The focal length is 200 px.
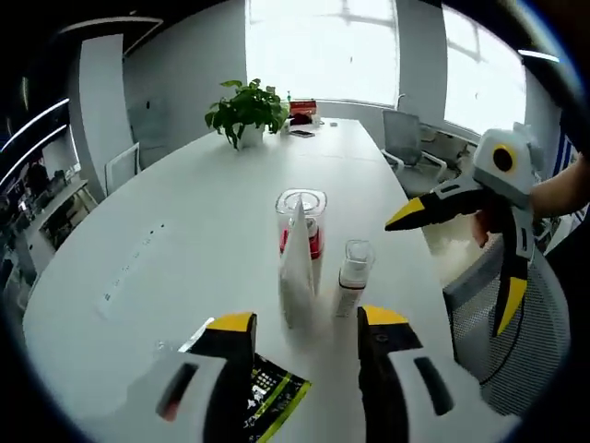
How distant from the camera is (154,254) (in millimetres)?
322

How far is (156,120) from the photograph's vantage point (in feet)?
7.14

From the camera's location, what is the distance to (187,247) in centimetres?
34.0

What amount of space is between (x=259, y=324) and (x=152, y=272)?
0.24 meters

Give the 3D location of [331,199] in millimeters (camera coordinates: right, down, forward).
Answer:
(80, -50, 466)

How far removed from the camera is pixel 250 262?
31.5cm

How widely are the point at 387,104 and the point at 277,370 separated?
8.151ft

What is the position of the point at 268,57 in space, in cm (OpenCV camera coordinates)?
(-35.3, -192.9, 168.4)

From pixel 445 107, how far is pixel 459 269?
1905 mm

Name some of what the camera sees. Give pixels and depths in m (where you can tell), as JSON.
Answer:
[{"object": "potted plant", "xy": [245, 111], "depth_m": 0.692}, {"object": "small bottle", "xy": [352, 275], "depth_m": 0.172}, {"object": "white tube", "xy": [296, 268]}, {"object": "red band", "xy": [315, 245]}, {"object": "long white counter", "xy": [184, 231], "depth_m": 0.380}]

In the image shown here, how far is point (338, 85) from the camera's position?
1814 millimetres

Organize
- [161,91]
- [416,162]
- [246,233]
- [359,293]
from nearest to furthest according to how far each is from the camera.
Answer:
[359,293], [246,233], [416,162], [161,91]

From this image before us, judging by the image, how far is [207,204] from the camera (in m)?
0.46

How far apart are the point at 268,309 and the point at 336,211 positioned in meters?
0.26

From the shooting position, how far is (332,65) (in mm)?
1660

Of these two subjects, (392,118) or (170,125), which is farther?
(170,125)

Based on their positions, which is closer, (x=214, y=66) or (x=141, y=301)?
(x=141, y=301)

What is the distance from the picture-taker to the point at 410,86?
1540mm
